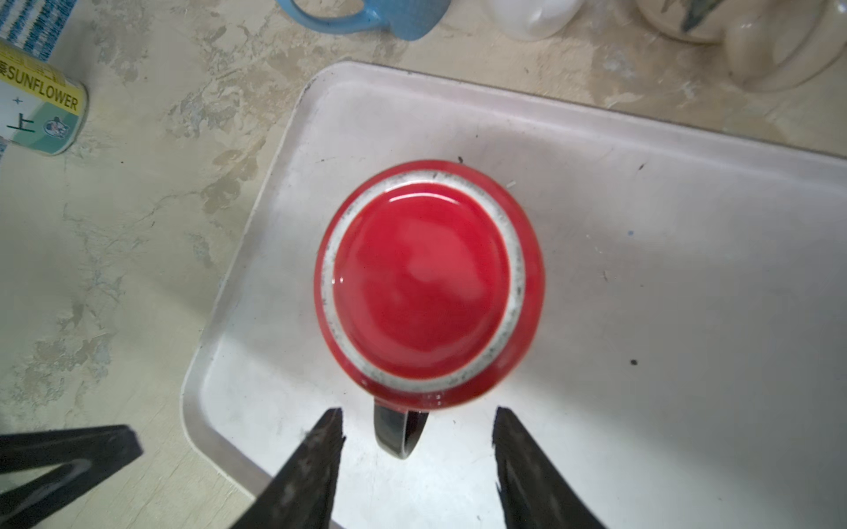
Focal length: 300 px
The red mug at [463, 291] is approximately eighty-eight millimetres in width.
The distance between the lens and the blue mug at [407, 17] is one hundred ninety-nine millimetres.
The distance from the camera to the red mug at [463, 291] is one hundred ten millimetres.
